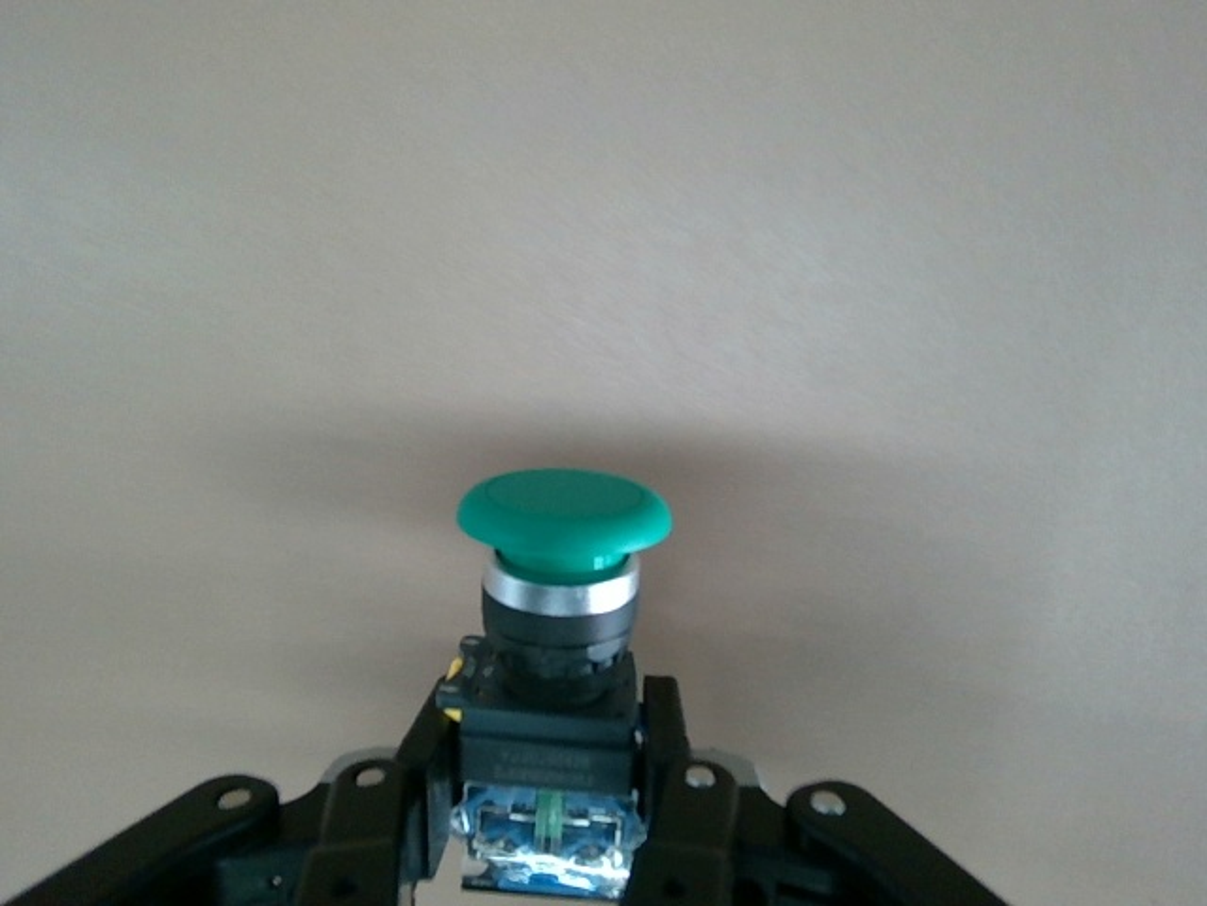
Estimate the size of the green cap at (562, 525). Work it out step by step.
Physical size ≈ 3.8 cm
Edges: (461, 525), (670, 525)
Size in the image = 670 - 461 = 209 px
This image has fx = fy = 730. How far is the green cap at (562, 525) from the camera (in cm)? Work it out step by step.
Distance from the camera = focal length · physical size / size in the image = 730 · 3.8 / 209 = 13.3 cm
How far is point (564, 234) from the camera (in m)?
0.21
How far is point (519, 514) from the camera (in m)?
0.13
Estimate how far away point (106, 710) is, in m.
0.24
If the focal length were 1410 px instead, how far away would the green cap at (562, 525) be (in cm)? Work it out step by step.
Distance from the camera = focal length · physical size / size in the image = 1410 · 3.8 / 209 = 25.6 cm
